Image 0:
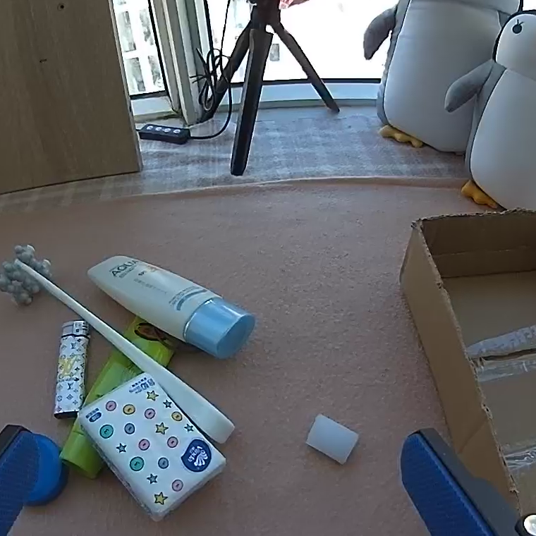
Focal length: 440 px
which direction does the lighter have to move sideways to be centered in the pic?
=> Right.
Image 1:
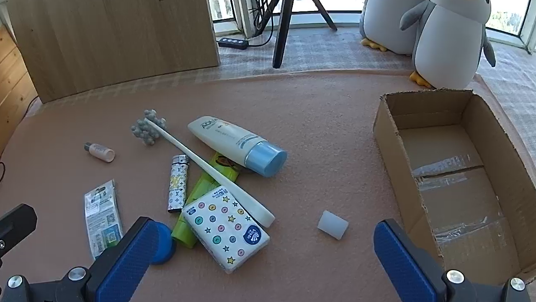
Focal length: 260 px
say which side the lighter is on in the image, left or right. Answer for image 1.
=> Left.
